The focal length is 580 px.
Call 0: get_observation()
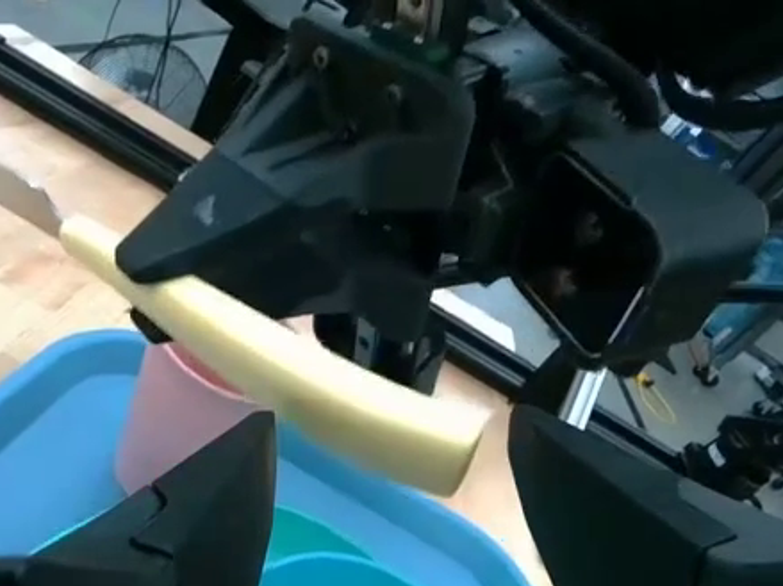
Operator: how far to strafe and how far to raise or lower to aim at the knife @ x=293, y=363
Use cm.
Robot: Left: 1.8 cm, up: 1.3 cm.
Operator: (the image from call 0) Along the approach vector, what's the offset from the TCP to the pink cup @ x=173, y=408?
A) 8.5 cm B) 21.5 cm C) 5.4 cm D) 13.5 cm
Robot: D)
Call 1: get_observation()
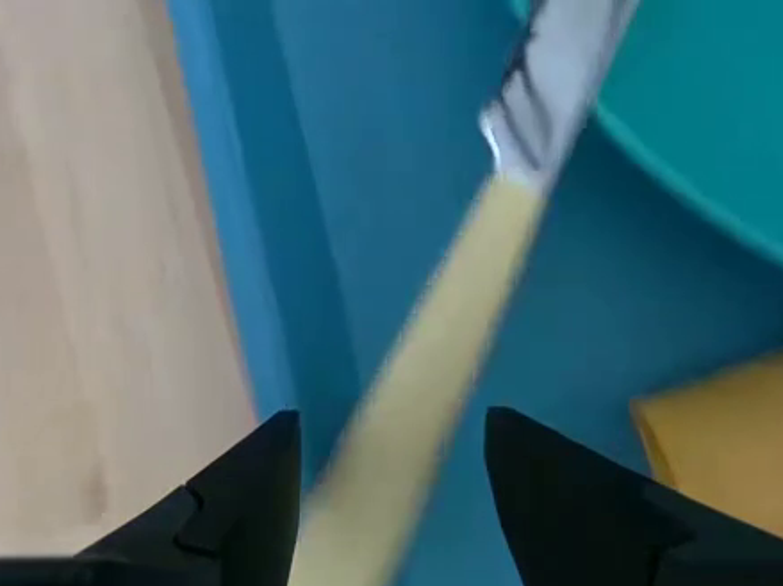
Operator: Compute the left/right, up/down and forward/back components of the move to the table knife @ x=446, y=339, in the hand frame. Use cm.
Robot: Right: 1.0 cm, up: 1.7 cm, forward: 0.3 cm.
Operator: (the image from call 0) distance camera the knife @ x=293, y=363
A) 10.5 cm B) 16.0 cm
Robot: A)
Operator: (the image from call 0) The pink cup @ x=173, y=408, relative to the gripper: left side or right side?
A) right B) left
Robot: B)
